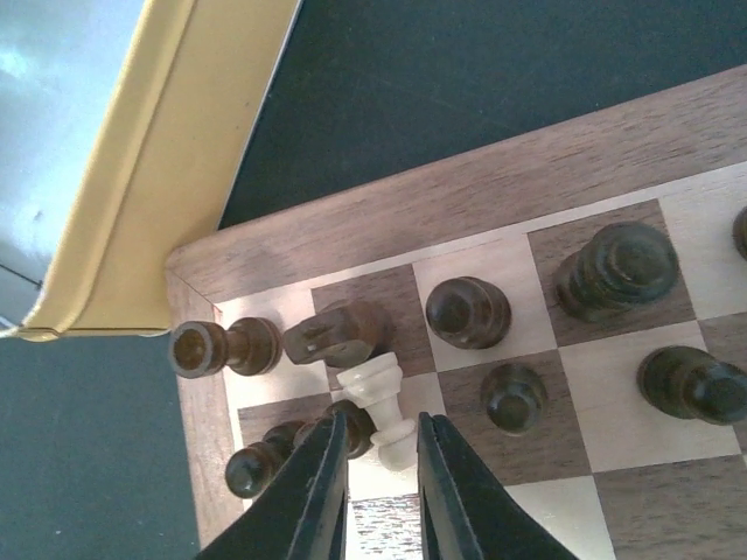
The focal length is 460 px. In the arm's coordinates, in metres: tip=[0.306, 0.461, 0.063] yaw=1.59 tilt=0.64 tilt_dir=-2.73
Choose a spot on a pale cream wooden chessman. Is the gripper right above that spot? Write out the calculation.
Pale cream wooden chessman: at (371, 384)
Going straight down, the gripper lands at: (400, 426)
Gap right in the picture: about -0.006 m
Gap up in the picture: about 0.010 m
Picture right, in the arm's axes = (cos(yaw), sin(yaw)) = (cos(1.59), sin(1.59)) = (-0.019, 1.000)
Picture up, in the arm's axes = (-sin(yaw), cos(yaw)) = (-1.000, -0.019)
Move = gap right * picture right + gap up * picture up = -0.006 * (-0.019, 1.000) + 0.010 * (-1.000, -0.019) = (-0.010, -0.006) m
New position = tip + move = (0.306, 0.461) + (-0.010, -0.006) = (0.296, 0.455) m
Length of the move = sqrt((-0.010)^2 + (-0.006)^2) = 0.012 m
Lined up (within 0.02 m)? 0.012 < 0.02, so yes
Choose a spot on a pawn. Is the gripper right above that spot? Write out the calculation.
Pawn: at (683, 382)
Going straight down, the gripper lands at: (400, 426)
Gap right in the picture: about 0.057 m
Gap up in the picture: about 0.013 m
Picture right, in the arm's axes = (cos(yaw), sin(yaw)) = (cos(1.59), sin(1.59)) = (-0.019, 1.000)
Picture up, in the arm's axes = (-sin(yaw), cos(yaw)) = (-1.000, -0.019)
Move = gap right * picture right + gap up * picture up = 0.057 * (-0.019, 1.000) + 0.013 * (-1.000, -0.019) = (-0.014, 0.057) m
New position = tip + move = (0.306, 0.461) + (-0.014, 0.057) = (0.292, 0.518) m
Length of the move = sqrt((-0.014)^2 + 0.057^2) = 0.059 m
Lined up (within 0.02 m)? 0.059 >= 0.02, so no
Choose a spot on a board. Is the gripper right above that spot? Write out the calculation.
Board: at (626, 481)
Going straight down, the gripper lands at: (400, 426)
Gap right in the picture: about 0.051 m
Gap up in the picture: about -0.011 m
Picture right, in the arm's axes = (cos(yaw), sin(yaw)) = (cos(1.59), sin(1.59)) = (-0.019, 1.000)
Picture up, in the arm's axes = (-sin(yaw), cos(yaw)) = (-1.000, -0.019)
Move = gap right * picture right + gap up * picture up = 0.051 * (-0.019, 1.000) + (-0.011) * (-1.000, -0.019) = (0.010, 0.051) m
New position = tip + move = (0.306, 0.461) + (0.010, 0.051) = (0.316, 0.512) m
Length of the move = sqrt(0.010^2 + 0.051^2) = 0.052 m
Lined up (within 0.02 m)? 0.052 >= 0.02, so no
